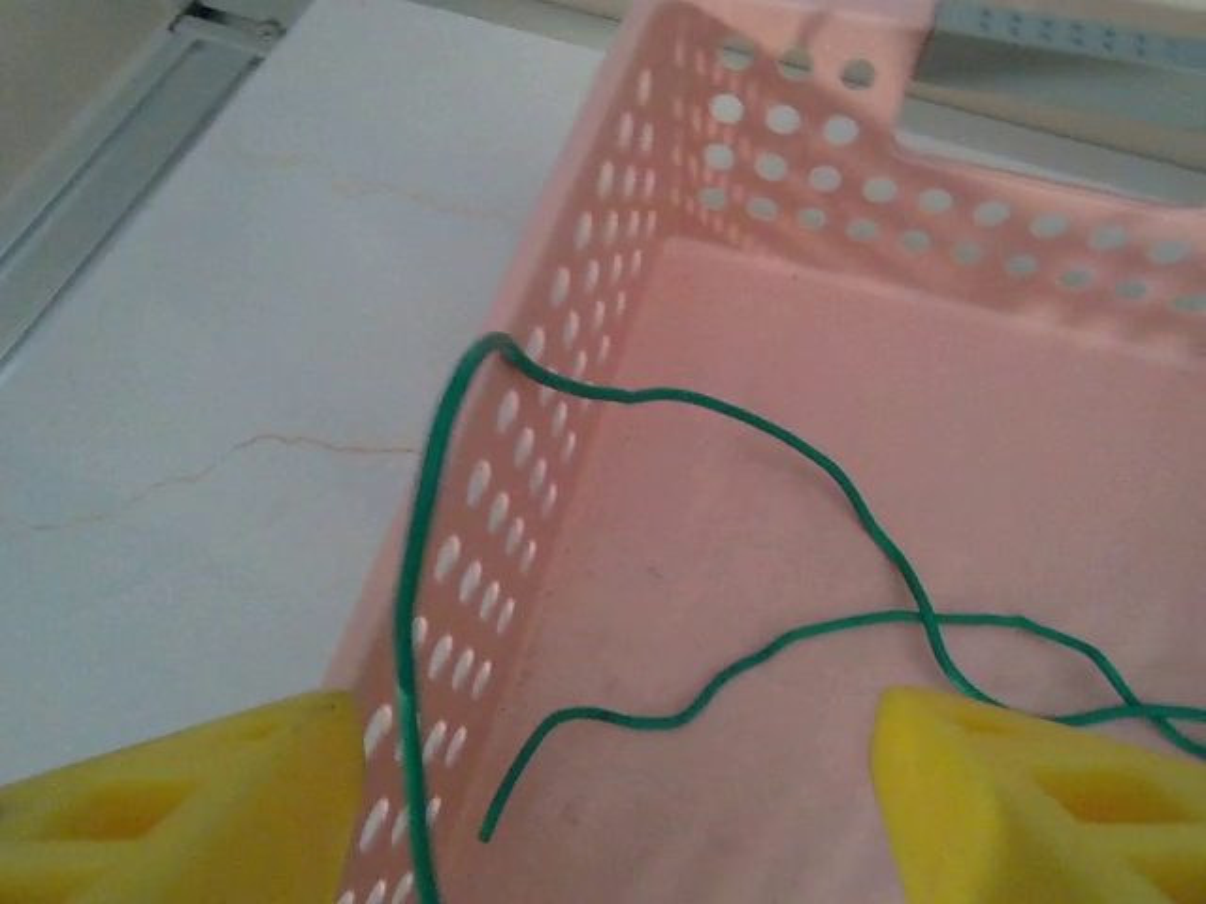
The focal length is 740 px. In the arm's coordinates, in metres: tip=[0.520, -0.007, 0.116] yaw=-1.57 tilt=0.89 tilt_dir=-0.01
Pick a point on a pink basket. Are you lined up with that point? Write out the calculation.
Pink basket: at (982, 338)
Spot straight below the gripper: (613, 760)
Gap right in the picture ≈ 0.110 m
Gap up in the picture ≈ 0.114 m
Picture right, in the arm's axes = (cos(yaw), sin(yaw)) = (cos(-1.57), sin(-1.57)) = (0.001, -1.000)
Picture up, in the arm's axes = (-sin(yaw), cos(yaw)) = (1.000, 0.001)
Move = gap right × picture right + gap up × picture up = 0.110 × (0.001, -1.000) + 0.114 × (1.000, 0.001) = (0.114, -0.110) m
New position = tip + move = (0.520, -0.007) + (0.114, -0.110) = (0.634, -0.117) m
Length of the move = √(0.114² + (-0.110)²) = 0.158 m
Lined up (within 0.02 m)? 0.158 ≥ 0.02, so no
